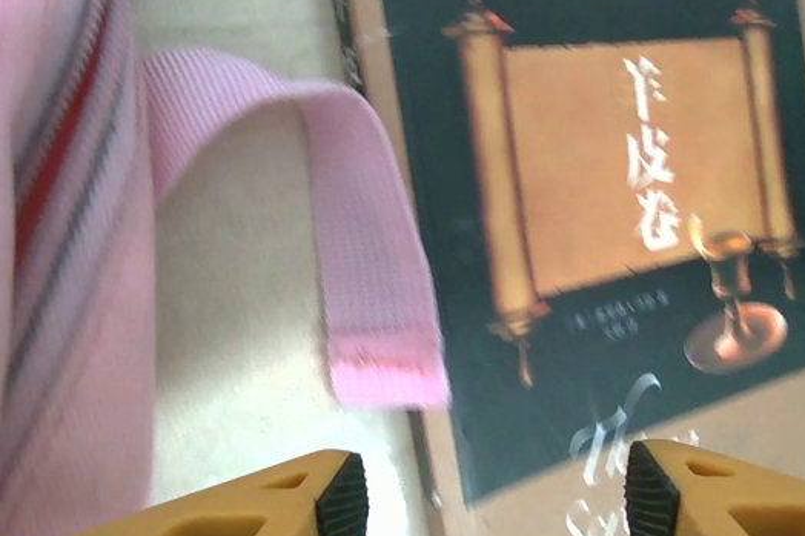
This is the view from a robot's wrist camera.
If the camera pans steadily, which direction, left or right, keeps the bag at 103,128 in view the longest?
Answer:
Left.
Suppose a toy car drives from the bag at 103,128 straight to the photo's left side. Does it have to cross the middle of the photo?
Answer:
No.
